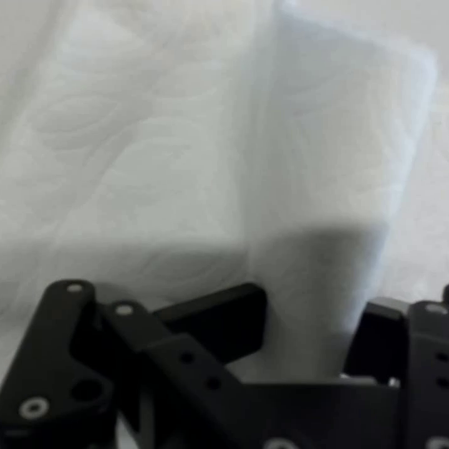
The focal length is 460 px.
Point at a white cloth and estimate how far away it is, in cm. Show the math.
Position in the image: (204, 169)
Edges: (4, 151), (360, 309)
Size in the image = sqrt((360 - 4)^2 + (309 - 151)^2) = 389 px
True size ≈ 11.7 cm
Distance from the camera = focal length * true size / size in the image = 460 * 11.7 / 389 = 13.8 cm
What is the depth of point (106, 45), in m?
0.134
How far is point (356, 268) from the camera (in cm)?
13.4
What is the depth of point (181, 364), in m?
0.089
